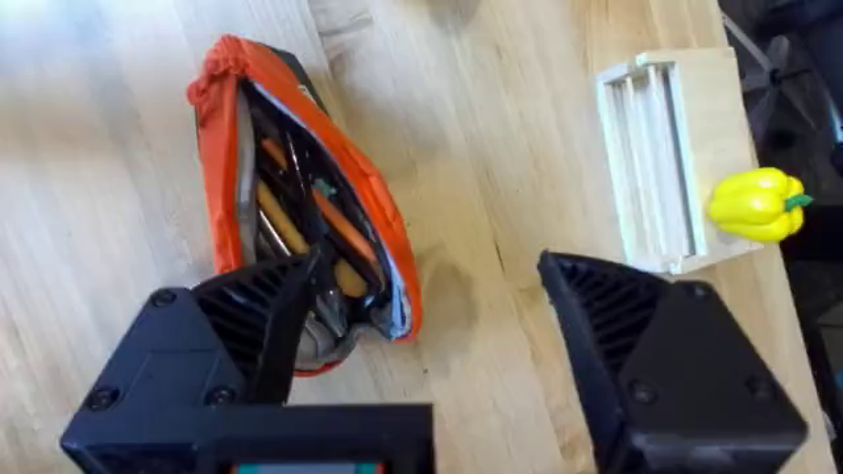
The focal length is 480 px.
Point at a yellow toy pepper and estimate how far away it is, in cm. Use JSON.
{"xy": [756, 206], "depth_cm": 37.5}
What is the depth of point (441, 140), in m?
0.406
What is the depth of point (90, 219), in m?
0.327
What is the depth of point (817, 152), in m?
1.802
